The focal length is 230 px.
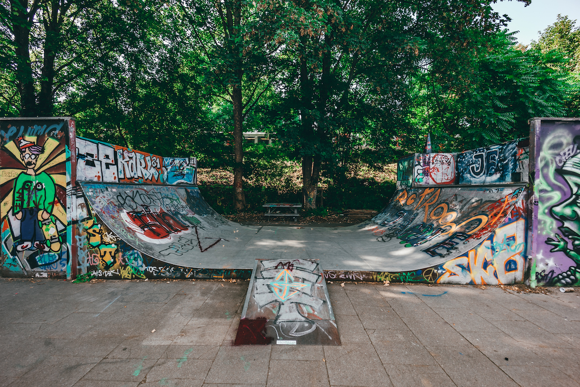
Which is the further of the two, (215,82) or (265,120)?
(265,120)

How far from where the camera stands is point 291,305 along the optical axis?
11.5 ft

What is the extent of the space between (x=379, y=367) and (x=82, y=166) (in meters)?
6.55

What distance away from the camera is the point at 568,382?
2.35m

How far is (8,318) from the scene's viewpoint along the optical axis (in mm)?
3461

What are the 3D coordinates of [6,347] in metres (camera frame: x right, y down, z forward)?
(-3.42, 1.85, 2.83)

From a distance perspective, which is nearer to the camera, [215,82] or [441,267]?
[441,267]

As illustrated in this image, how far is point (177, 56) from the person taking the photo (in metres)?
12.2

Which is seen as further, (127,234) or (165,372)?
(127,234)

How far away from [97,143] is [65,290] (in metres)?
3.31

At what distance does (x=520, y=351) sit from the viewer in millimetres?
2791

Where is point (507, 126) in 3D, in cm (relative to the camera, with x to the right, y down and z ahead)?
(895, -274, 968)

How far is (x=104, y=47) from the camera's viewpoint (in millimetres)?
10758

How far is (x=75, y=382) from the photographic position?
2.29m

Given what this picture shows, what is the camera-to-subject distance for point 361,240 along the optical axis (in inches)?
297

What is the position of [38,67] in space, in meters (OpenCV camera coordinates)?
(-11.05, -5.52, 10.34)

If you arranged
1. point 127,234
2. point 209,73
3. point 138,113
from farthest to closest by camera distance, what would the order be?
point 138,113 > point 209,73 > point 127,234

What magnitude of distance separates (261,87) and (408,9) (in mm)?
8528

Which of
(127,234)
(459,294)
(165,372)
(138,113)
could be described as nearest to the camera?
(165,372)

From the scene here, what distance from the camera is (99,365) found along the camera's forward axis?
2525mm

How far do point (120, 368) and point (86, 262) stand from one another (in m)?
3.43

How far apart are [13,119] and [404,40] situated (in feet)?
39.7

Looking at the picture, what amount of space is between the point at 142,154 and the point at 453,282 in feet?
30.4
